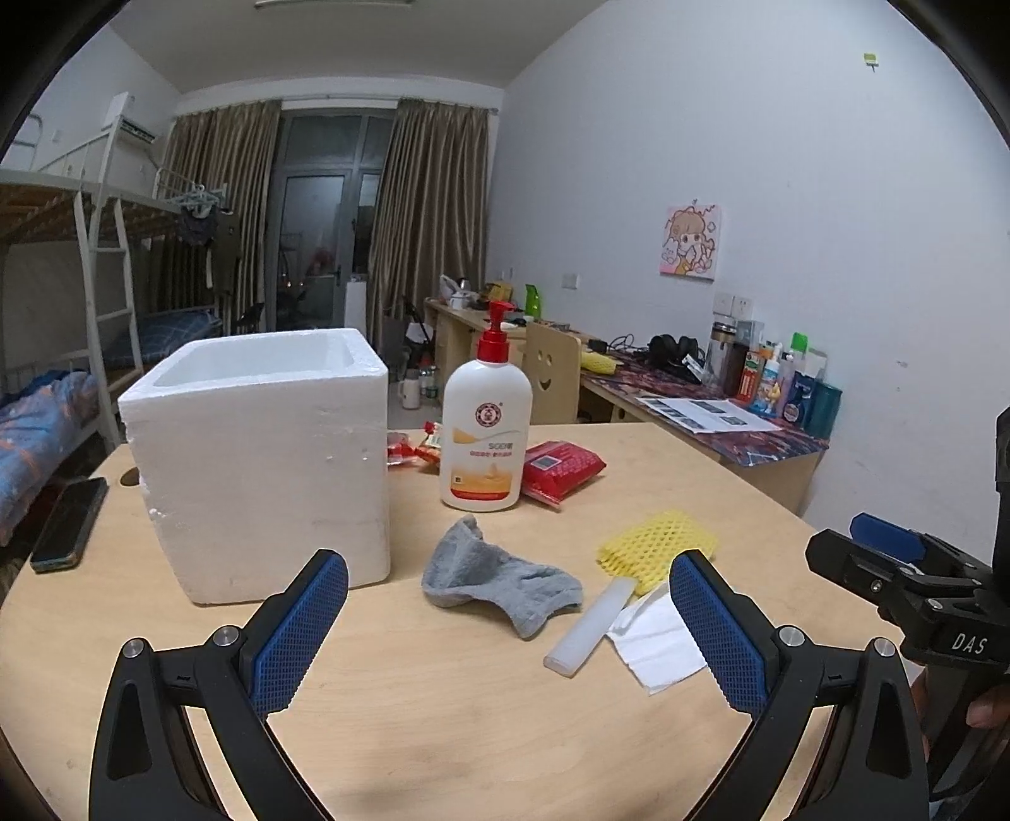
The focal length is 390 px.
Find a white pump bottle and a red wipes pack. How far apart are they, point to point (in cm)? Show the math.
White pump bottle: at (487, 430), depth ≈ 34.0 cm
Red wipes pack: at (559, 468), depth ≈ 40.6 cm
Offset in the image plane ≈ 8.2 cm
Depth offset = 40.6 - 34.0 = 6.6 cm
Straight-line distance = √(offset in the image plane² + depth offset²) = √(8.2² + 6.6²) = 10.5 cm
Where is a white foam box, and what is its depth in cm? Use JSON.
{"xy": [266, 455], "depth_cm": 19.1}
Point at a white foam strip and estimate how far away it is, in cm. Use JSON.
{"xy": [588, 626], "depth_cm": 24.2}
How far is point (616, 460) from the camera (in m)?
0.530
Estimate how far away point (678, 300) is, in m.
1.345
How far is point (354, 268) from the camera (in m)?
3.212
